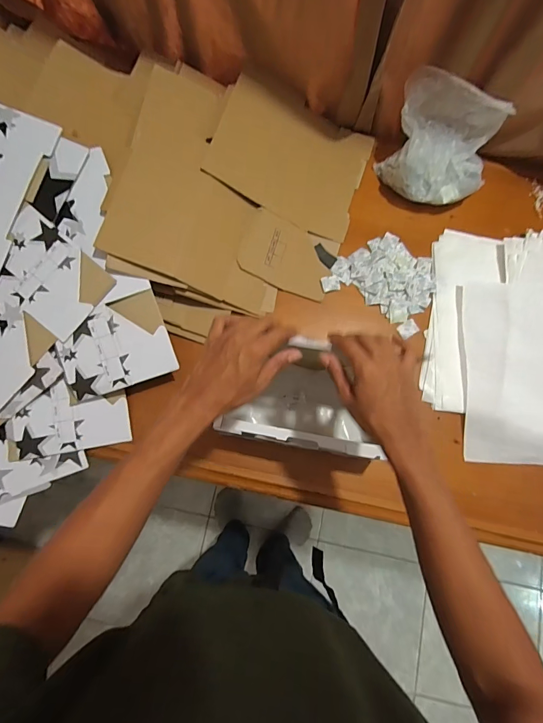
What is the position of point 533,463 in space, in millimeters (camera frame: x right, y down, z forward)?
(477, 187, 679)

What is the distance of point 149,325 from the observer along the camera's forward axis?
64.1 centimetres

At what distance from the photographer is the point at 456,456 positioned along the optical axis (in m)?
0.676

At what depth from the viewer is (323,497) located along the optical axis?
0.678 m

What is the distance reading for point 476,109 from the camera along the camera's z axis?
679 millimetres

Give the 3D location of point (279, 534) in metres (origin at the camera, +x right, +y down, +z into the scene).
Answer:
(0.027, 0.610, 1.312)

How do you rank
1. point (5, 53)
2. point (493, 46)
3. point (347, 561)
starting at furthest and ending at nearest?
point (347, 561) → point (5, 53) → point (493, 46)

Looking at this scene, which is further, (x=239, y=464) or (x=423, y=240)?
(x=423, y=240)

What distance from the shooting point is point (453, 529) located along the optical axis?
0.377 meters

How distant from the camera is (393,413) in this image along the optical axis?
39.7cm

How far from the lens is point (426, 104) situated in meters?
0.697

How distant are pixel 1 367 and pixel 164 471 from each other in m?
0.430

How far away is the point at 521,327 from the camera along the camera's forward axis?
0.717 m

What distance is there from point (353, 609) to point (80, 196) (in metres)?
1.452

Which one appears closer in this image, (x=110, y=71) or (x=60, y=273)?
(x=60, y=273)

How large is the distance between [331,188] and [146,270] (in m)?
0.431

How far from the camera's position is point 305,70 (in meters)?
0.725

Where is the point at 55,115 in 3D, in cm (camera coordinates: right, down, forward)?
(-40.4, -46.1, 69.8)

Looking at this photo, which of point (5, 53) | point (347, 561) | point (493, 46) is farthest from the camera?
point (347, 561)

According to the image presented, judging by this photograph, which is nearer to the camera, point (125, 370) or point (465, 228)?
point (125, 370)

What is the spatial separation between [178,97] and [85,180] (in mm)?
232

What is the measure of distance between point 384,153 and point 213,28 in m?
0.436

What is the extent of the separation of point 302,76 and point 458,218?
427mm
